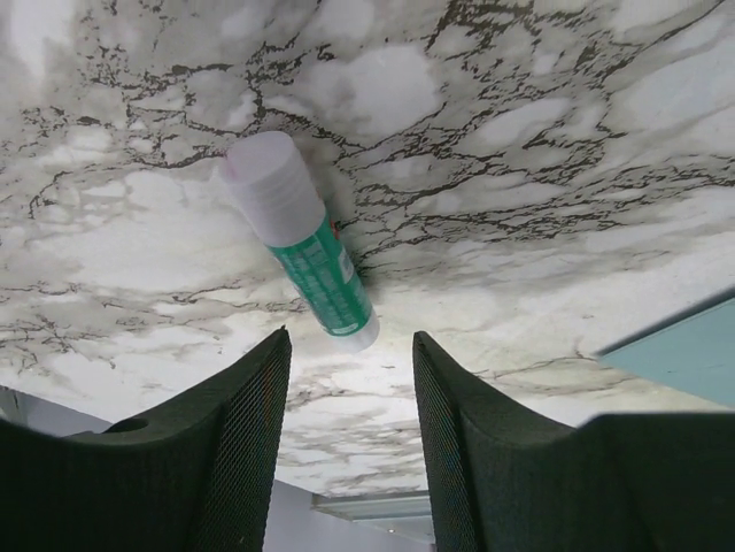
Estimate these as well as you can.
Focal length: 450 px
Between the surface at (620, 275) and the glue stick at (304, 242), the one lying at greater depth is the surface at (620, 275).
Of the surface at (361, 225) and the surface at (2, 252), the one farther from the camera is the surface at (2, 252).
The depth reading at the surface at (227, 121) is 111 millimetres.
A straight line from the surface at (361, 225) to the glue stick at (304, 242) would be 26 millimetres long.
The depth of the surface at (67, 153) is 121 millimetres.
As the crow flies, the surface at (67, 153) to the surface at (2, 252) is 66 millimetres.
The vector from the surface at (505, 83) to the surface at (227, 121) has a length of 67 millimetres.
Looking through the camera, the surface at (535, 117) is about 106 millimetres away.
